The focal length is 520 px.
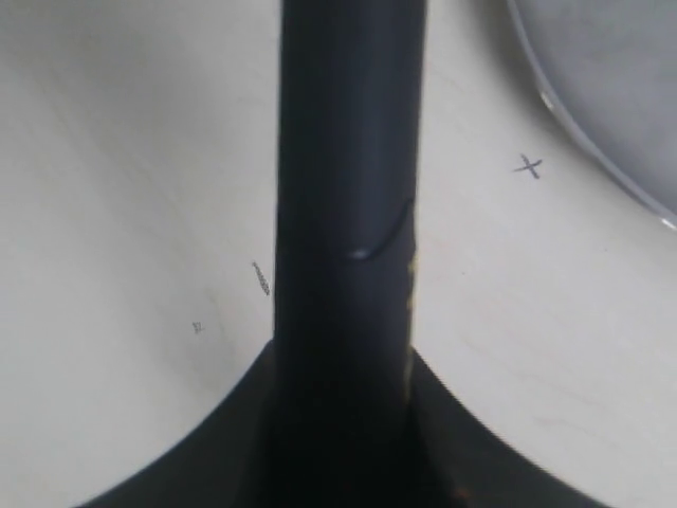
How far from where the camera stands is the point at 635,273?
0.169 m

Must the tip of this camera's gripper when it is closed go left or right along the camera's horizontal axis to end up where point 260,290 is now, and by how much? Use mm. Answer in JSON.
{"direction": "left", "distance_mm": 29}

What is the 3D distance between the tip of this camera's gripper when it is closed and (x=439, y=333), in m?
0.071

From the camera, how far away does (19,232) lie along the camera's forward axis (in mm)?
228

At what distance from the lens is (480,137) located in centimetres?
18.5

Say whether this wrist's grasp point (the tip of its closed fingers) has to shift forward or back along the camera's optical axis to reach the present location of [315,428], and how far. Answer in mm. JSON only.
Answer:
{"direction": "back", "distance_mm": 41}

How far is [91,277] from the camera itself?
0.217 m

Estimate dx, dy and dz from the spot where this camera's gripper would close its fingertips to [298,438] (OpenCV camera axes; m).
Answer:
(-0.005, -0.002, -0.043)

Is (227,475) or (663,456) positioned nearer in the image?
(227,475)

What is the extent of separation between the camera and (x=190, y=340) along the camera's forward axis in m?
0.204

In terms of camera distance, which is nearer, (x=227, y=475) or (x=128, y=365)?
(x=227, y=475)

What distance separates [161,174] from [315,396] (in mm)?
155

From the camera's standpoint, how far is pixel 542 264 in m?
0.176

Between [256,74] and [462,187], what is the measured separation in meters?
0.093

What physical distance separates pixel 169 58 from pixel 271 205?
0.256 feet

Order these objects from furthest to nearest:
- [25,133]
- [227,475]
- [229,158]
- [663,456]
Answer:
[25,133]
[229,158]
[663,456]
[227,475]

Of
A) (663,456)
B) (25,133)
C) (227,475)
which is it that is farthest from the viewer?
(25,133)

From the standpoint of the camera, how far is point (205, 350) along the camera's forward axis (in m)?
0.202

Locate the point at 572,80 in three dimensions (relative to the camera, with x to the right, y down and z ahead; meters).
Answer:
(0.077, -0.050, 0.173)

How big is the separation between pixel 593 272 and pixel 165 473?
0.152m

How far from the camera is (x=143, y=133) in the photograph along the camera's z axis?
0.218 metres

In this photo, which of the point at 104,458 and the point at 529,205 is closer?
the point at 529,205

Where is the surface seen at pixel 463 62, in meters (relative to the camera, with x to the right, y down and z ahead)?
(0.046, -0.062, 0.190)

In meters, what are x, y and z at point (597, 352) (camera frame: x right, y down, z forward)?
(0.084, 0.039, 0.169)

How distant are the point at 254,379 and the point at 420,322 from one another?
10.3 centimetres

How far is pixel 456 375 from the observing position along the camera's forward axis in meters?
0.179

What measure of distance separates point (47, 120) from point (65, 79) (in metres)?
0.019
